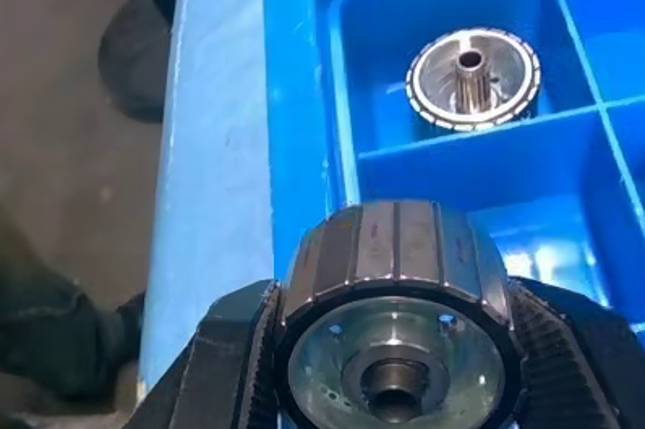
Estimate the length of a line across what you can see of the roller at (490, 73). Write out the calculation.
True span ≈ 3.3 cm
Edge pixels: (408, 97), (537, 60)
Span in pixels = √((537 − 408)² + (97 − 60)²) = 134 px
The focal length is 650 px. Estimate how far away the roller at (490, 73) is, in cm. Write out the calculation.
Distance = focal length × true span ÷ span in pixels = 650 × 3.3 ÷ 134 = 16.0 cm
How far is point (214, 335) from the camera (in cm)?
8.0
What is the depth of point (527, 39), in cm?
17.4
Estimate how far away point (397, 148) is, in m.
0.147
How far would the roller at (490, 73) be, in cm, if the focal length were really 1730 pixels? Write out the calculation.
Distance = focal length × true span ÷ span in pixels = 1730 × 3.3 ÷ 134 = 42.6 cm
